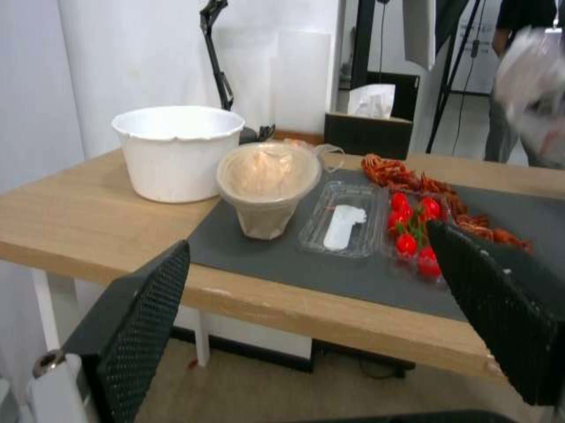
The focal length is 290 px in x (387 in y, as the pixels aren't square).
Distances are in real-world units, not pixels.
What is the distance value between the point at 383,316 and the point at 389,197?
0.249 meters

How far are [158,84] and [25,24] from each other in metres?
0.363

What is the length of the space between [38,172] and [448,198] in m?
1.136

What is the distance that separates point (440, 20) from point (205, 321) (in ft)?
4.594

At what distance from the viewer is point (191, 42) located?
904mm

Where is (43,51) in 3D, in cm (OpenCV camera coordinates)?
(-74.1, -38.0, 87.5)

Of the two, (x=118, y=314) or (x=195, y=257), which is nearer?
(x=118, y=314)

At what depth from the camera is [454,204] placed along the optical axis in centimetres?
48.4

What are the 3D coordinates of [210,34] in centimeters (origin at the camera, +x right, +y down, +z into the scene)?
(-20.6, -38.5, 81.3)

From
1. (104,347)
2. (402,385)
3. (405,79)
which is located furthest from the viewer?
(405,79)

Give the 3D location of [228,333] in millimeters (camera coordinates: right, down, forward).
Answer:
(-239, 397, 1270)

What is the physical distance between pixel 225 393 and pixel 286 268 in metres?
0.935

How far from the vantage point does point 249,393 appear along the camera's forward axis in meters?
1.134

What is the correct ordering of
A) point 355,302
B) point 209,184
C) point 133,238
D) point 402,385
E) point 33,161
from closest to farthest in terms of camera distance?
point 355,302
point 133,238
point 209,184
point 33,161
point 402,385

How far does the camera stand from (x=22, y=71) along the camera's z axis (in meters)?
0.825

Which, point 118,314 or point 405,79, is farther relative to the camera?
point 405,79

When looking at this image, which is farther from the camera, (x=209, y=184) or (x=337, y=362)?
(x=337, y=362)

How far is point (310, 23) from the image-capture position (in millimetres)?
822

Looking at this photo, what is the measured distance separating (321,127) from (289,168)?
39.7 cm

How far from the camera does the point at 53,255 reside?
37.0cm

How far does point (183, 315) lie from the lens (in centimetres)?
129.0

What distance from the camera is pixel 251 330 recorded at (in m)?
1.236

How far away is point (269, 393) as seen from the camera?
1.143 meters
